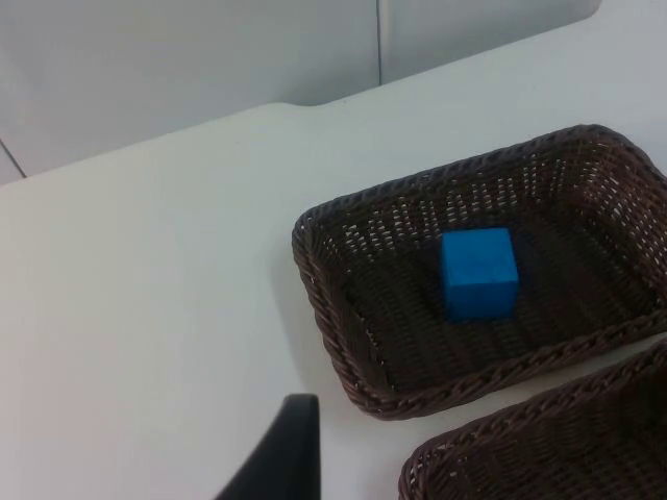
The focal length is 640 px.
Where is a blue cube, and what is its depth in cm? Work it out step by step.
Pixel: (480, 276)
Opposite edges: (476, 229), (483, 318)
Apparent span = sqrt((483 - 476)^2 + (318 - 229)^2) = 89 px
Physical span: about 6.9 cm
Depth = focal length * physical span / apparent span = 640 * 6.9 / 89 = 49.6 cm
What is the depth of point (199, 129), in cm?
68.4
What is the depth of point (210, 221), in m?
0.605
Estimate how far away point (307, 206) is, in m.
0.606
